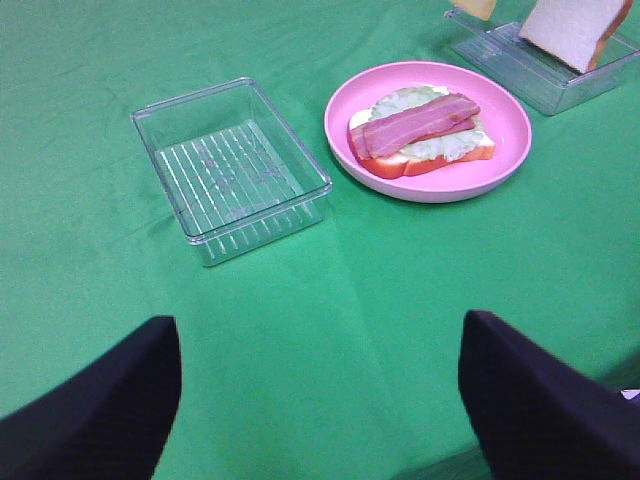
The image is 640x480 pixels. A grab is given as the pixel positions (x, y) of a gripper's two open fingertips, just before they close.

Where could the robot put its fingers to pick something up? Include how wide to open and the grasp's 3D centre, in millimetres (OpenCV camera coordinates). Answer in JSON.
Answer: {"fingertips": [[257, 145], [321, 154]], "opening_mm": 68, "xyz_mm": [-30, -70, 505]}

